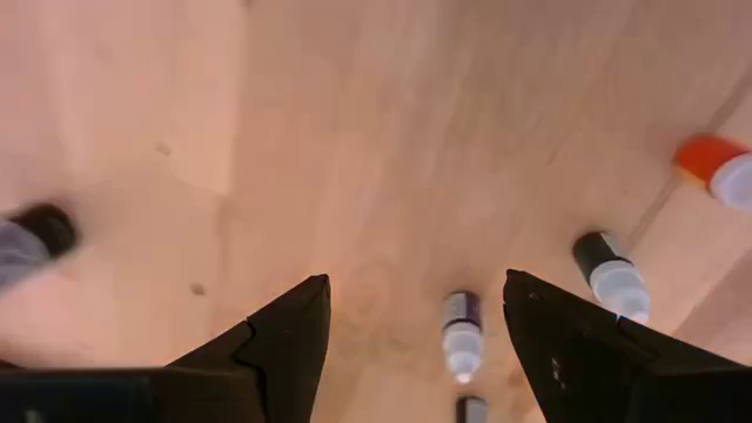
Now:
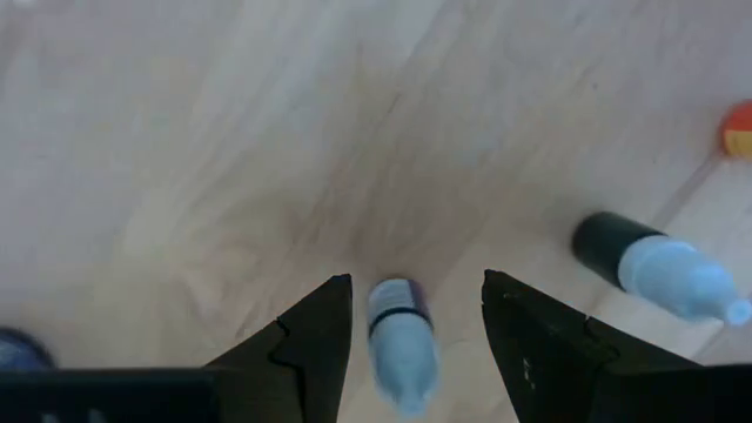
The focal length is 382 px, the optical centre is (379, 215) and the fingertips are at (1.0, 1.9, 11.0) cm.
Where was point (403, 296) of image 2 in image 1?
[459, 308]
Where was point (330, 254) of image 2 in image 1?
[414, 287]
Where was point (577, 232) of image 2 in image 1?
[577, 244]
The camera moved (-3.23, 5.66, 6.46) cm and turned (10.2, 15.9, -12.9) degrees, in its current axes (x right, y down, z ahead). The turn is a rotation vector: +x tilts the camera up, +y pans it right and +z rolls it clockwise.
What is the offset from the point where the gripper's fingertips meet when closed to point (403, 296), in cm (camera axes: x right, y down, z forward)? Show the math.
Match in image 1: (459, 308)
Lens distortion: small
With the camera's turn undone = (459, 308) rotated by (-10.2, -15.9, 12.9) degrees = (322, 387)
Shift in y = 387 − 296 = 91 px
Pixels from centre = 387 − 215 = 172 px
Depth = (focal length × move down − pixels from centre × move ahead) ÷ shift = (382 × 5.66 − 172 × 6.46) ÷ 91 = (2162.12 − 1111.12) ÷ 91 = 1051 ÷ 91 = 11.5 cm
Right of the camera = (x − centre x) × depth ÷ focal length = (403 − 379) × 11.5 ÷ 382 = 0.7 cm
Down from the camera = (y − centre y) × depth ÷ focal length = (296 − 215) × 11.5 ÷ 382 = 2.4 cm
From the fingertips = (right, down, depth) − fingertips = (0.7, 2.4, 11.5) − (1.0, 1.9, 11.0) = (-0.3, 0.5, 0.5) cm
Between the fingers? yes
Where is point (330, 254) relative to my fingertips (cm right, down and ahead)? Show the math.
Match in image 1: (414, 287)
Lens distortion: small
With the camera's turn undone = (414, 287) rotated by (-10.2, -15.9, 12.9) degrees = (280, 357)
Shift in y = 357 − 254 = 103 px
Pixels from centre = 357 − 215 = 142 px
Depth = (focal length × move down − pixels from centre × move ahead) ÷ shift = (382 × 5.66 − 142 × 6.46) ÷ 103 = (2162.12 − 917.32) ÷ 103 = 1244.8 ÷ 103 = 12.1 cm
Right of the camera = (x − centre x) × depth ÷ focal length = (330 − 379) × 12.1 ÷ 382 = -1.6 cm
Down from the camera = (y − centre y) × depth ÷ focal length = (254 − 215) × 12.1 ÷ 382 = 1.2 cm
From the fingertips = (right, down, depth) − fingertips = (-1.6, 1.2, 12.1) − (1.0, 1.9, 11.0) = (-2.6, -0.7, 1.1) cm
Between the fingers? maybe
